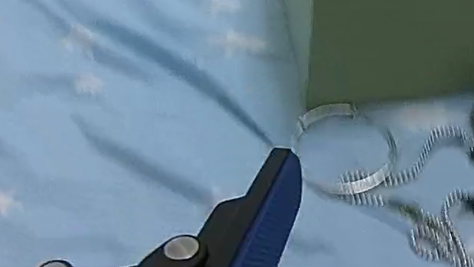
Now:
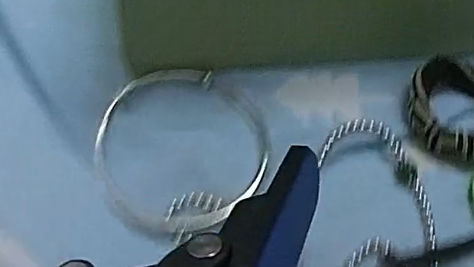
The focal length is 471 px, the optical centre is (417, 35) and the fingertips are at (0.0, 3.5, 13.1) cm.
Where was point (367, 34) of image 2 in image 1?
[447, 79]
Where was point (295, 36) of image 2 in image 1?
[405, 82]
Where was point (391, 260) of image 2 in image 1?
[469, 202]
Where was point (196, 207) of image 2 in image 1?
[353, 180]
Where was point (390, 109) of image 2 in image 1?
[464, 121]
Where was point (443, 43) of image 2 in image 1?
out of view
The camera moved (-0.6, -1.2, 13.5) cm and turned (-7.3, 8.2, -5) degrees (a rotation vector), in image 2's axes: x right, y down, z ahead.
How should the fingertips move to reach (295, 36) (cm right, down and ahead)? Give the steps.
Match in image 1: (405, 82)
Lens distortion: too large to triangulate
Depth ≈ 17.8 cm
Right of the camera = (x - centre x) · depth / focal length = (295 - 417) · 17.8 / 471 = -4.6 cm
Down from the camera = (y - centre y) · depth / focal length = (36 - 35) · 17.8 / 471 = 0.0 cm
Offset = (right, down, depth) - fingertips = (-4.6, 0.0, 17.8) - (0.0, 3.5, 13.1) = (-4.6, -3.5, 4.7) cm
Is that point where the fingertips would close? no
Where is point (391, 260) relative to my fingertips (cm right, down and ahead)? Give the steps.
Match in image 1: (469, 202)
Lens distortion: noticeable, but triangulation still works here
Without the rotation = (469, 202) rotated by (7.3, -8.2, 5) degrees = (389, 137)
Shift in y = 137 - 260 = -123 px
Pixels from centre = 137 - 35 = 102 px
Depth = (focal length · move down - pixels from centre · move ahead) / shift = (471 · (-1.2) - 102 · 13.5) / (-123) = (-565.2 - 1377) / (-123) = -1942.2 / (-123) = 15.8 cm
Right of the camera ≈ -1.0 cm
Down from the camera ≈ 8.2 cm
Offset = (right, down, depth) - fingertips = (-1.0, 8.2, 15.8) - (0.0, 3.5, 13.1) = (-1.0, 4.7, 2.7) cm
Is that point where the fingertips would close? no
